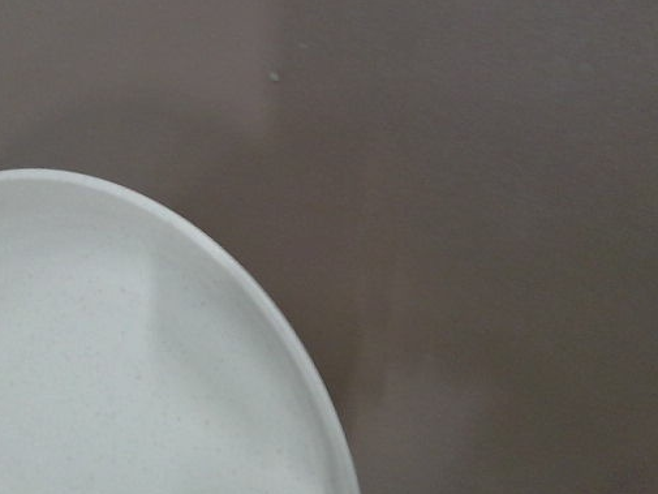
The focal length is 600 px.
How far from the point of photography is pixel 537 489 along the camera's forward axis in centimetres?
20.3

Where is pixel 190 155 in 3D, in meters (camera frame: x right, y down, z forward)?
(-0.054, -0.035, 0.231)

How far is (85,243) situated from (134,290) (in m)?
0.02

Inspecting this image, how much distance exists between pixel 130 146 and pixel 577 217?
0.548 ft

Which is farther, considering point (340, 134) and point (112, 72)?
point (112, 72)

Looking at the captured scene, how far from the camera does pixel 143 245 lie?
0.605 ft

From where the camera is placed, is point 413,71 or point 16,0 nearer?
point 413,71

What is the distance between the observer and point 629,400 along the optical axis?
19.4 cm

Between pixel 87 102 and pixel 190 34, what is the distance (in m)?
0.05

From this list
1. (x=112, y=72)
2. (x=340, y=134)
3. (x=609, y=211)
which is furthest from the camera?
(x=112, y=72)

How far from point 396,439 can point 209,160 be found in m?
0.12

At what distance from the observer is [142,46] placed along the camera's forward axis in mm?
233

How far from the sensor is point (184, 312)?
0.18 m

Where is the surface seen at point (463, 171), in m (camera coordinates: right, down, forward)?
(0.045, -0.026, 0.204)

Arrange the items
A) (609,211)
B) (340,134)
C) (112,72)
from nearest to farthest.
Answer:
(609,211) → (340,134) → (112,72)

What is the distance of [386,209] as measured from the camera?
0.21 m

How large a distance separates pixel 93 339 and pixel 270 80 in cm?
11.0

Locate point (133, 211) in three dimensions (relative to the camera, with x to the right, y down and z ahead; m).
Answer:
(-0.060, -0.011, 0.182)

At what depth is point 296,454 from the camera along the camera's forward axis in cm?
18.0

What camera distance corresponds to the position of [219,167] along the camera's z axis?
0.748 ft

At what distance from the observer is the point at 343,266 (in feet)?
0.71

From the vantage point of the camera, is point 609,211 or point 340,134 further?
point 340,134

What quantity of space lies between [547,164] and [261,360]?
4.35 inches
